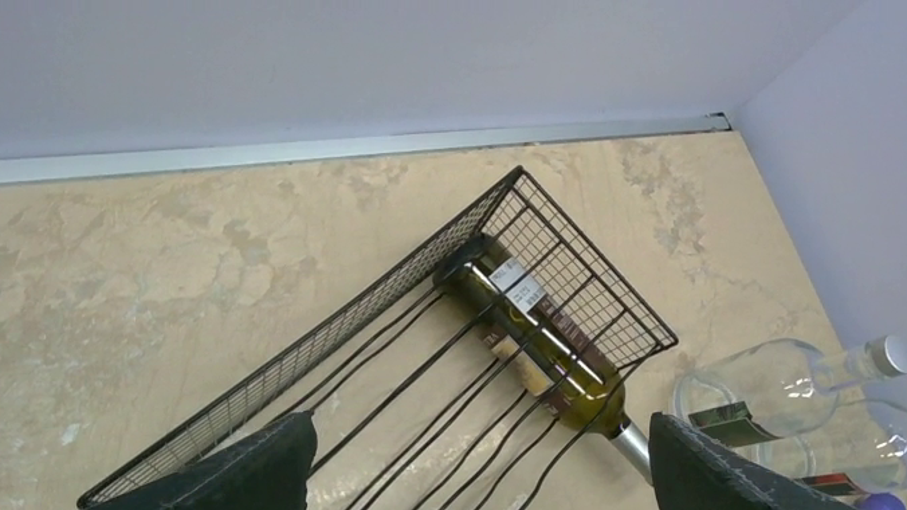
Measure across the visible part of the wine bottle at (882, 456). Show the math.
Real span: about 8.6 cm
Edge pixels: (878, 400), (886, 490)
Span in the image = sqrt((886 - 878)^2 + (490 - 400)^2) = 90 px
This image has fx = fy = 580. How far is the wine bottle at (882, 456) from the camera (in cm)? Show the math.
Depth = focal length * real span / span in the image = 580 * 8.6 / 90 = 55.4 cm
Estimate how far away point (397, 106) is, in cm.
58.6
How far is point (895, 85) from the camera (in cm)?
69.6
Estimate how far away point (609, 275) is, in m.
0.668
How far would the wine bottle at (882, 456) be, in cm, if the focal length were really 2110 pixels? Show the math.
Depth = focal length * real span / span in the image = 2110 * 8.6 / 90 = 201.6 cm
